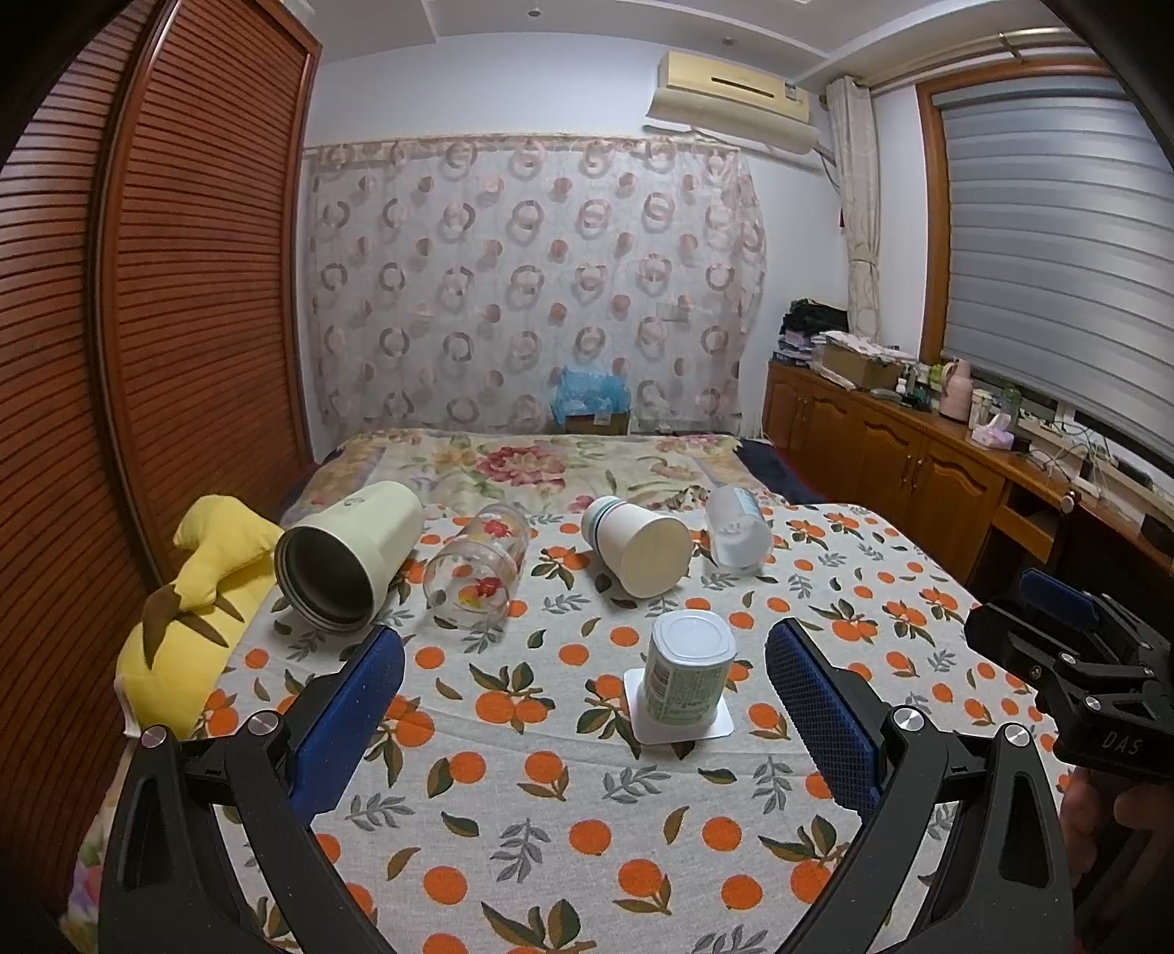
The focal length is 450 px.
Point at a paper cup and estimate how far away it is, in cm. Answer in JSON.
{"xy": [646, 548], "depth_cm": 34.5}
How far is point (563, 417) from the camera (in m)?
2.088
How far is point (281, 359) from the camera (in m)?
1.025
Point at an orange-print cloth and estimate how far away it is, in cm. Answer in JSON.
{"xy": [503, 816], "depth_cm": 18.8}
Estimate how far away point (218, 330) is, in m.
0.705
